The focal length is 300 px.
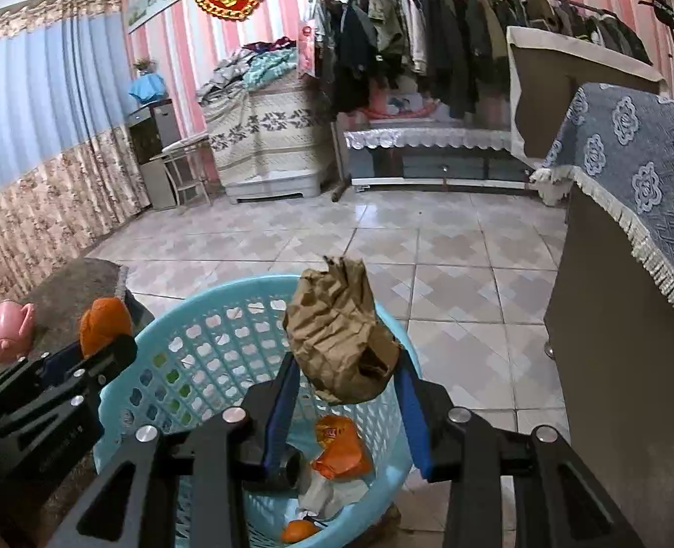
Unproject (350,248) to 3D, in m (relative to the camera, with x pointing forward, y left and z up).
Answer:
(1.318, -0.059, 0.111)

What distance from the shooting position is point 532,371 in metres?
0.65

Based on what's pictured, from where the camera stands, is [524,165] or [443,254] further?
[524,165]

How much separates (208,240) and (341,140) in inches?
42.06

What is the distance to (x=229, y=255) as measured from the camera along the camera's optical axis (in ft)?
4.75

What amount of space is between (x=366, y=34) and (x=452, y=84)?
539 mm

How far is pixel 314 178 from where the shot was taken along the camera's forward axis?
1.86 meters

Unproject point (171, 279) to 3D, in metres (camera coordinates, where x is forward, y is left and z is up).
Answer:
(1.364, 0.838, -0.024)

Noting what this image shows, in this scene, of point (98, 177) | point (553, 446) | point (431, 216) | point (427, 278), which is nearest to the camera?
point (553, 446)

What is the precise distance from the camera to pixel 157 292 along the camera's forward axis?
1282mm

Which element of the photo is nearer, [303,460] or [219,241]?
[303,460]

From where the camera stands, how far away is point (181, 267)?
1.44 meters

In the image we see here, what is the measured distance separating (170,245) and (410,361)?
197.1 cm

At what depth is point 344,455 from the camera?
300mm

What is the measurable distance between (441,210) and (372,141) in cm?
59.5

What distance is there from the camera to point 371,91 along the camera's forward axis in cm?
176.7

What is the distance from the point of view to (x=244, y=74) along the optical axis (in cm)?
152.5

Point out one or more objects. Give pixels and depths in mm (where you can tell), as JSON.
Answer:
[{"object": "peel", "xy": [102, 323], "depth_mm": 133}, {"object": "blue patterned cloth", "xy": [662, 178]}, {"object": "crumpled brown paper", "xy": [339, 335], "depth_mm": 101}]
